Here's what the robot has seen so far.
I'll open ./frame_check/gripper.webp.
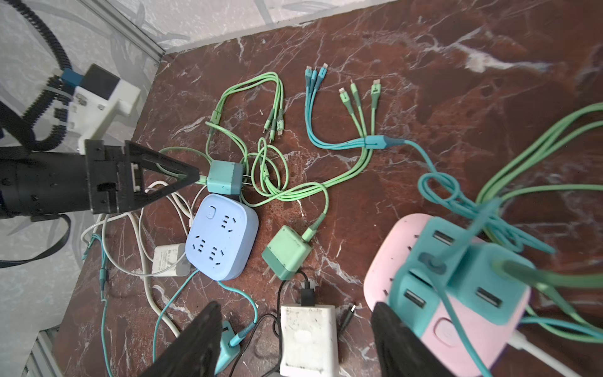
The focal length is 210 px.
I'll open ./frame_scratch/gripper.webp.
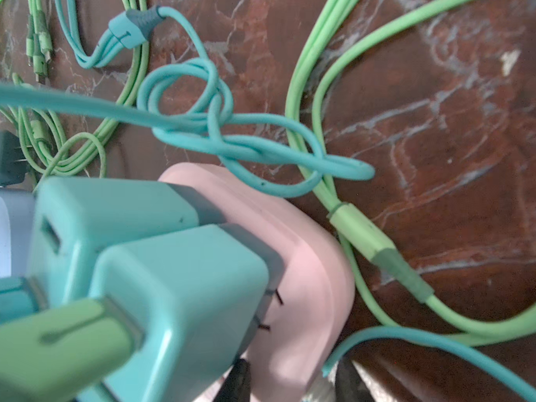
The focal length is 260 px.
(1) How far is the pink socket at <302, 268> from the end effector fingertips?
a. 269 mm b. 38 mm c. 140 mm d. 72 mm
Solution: b. 38 mm
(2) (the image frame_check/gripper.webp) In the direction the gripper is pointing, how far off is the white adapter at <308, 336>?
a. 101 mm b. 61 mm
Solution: b. 61 mm
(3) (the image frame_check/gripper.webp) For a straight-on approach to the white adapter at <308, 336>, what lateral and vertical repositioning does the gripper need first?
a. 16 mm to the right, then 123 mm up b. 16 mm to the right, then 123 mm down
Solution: b. 16 mm to the right, then 123 mm down
